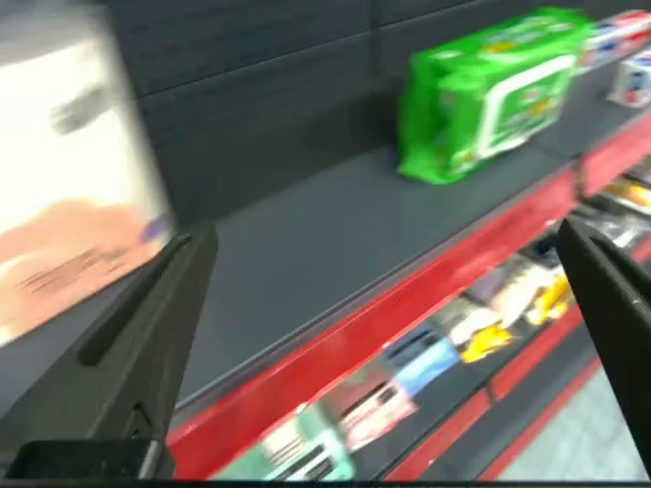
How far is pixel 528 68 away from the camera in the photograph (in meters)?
0.358

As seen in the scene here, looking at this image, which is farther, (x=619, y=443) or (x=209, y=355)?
(x=619, y=443)

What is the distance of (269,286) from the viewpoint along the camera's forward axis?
336 millimetres

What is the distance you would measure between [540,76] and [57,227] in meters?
0.384

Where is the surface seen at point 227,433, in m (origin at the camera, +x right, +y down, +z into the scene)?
(-0.059, 0.115, 0.274)

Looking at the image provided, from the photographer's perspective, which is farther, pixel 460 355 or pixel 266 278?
pixel 460 355

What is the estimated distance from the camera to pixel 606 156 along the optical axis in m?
0.426

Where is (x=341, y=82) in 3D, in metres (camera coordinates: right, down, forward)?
(0.021, -0.210, 0.587)

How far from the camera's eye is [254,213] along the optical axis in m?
0.406

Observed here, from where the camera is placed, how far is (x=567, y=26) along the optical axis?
39.1 cm

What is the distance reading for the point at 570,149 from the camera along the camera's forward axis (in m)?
0.416

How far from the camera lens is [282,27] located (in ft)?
1.656

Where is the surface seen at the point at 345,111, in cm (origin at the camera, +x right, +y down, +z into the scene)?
(2.4, -15.8, 54.2)

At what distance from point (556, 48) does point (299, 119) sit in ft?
0.927

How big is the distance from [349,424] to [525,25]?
0.555 meters

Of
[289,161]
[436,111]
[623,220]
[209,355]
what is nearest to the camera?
[209,355]

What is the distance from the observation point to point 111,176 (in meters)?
0.306

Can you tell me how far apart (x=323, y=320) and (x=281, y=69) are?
0.349m

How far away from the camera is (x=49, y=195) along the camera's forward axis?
28.5 centimetres

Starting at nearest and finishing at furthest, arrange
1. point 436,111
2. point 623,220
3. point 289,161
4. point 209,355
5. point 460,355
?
point 209,355 < point 436,111 < point 289,161 < point 460,355 < point 623,220

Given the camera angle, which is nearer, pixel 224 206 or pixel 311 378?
pixel 311 378

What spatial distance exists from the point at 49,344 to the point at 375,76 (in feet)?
1.616

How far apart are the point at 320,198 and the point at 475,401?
471 millimetres
